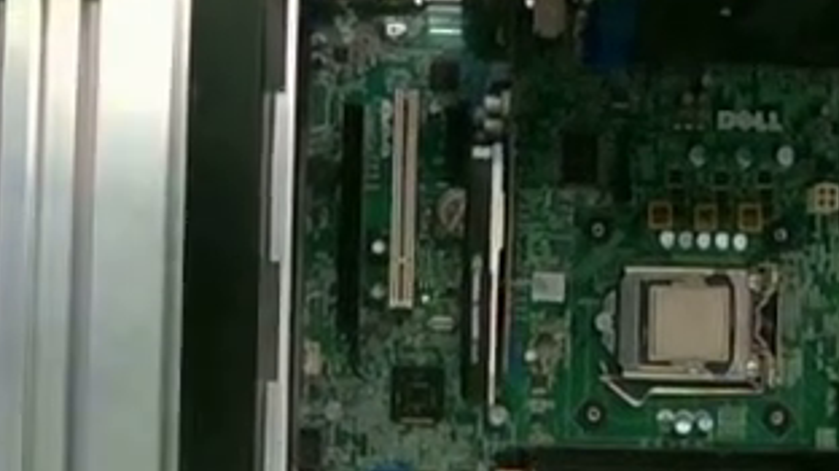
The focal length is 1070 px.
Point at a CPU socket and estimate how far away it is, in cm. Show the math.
Location: (684, 318)
Edges: (617, 327), (754, 327)
Size in the image = 754 − 617 = 137 px
Physical size ≈ 5.5 cm
Depth = focal length × physical size / size in the image = 1070 × 5.5 / 137 = 43.0 cm
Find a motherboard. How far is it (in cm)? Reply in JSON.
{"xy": [606, 292], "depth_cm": 43.2}
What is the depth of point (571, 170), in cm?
43.0
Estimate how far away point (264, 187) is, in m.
0.28
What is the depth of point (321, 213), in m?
0.43
